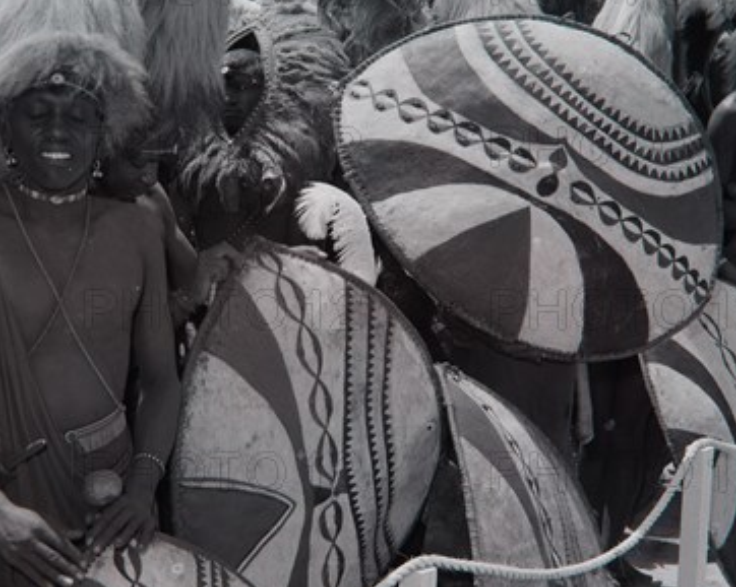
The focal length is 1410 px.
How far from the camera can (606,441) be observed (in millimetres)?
3928

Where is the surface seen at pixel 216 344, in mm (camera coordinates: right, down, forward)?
(-347, 117, 3226)

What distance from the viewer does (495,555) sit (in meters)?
3.31

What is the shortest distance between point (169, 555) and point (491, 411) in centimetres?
86

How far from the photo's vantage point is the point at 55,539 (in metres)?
3.04

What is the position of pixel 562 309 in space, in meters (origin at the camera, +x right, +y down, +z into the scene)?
(0.47, 0.04, 3.46)

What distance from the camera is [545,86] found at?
345 cm

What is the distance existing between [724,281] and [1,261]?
1893mm

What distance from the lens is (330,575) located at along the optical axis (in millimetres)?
3286

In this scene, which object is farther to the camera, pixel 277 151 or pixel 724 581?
pixel 724 581

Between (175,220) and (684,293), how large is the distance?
4.36ft

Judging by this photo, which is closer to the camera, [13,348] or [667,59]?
[13,348]

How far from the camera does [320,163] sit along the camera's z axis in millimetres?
3304

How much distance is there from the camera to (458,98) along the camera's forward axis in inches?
133

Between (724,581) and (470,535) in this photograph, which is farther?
(724,581)

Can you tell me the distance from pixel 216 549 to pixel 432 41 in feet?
4.24

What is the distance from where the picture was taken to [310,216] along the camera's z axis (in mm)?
3288

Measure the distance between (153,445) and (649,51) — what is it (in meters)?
1.62

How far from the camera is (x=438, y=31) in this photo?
11.1 feet

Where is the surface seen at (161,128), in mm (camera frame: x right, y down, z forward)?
(-458, -366, 3116)

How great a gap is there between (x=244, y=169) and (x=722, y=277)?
1348mm
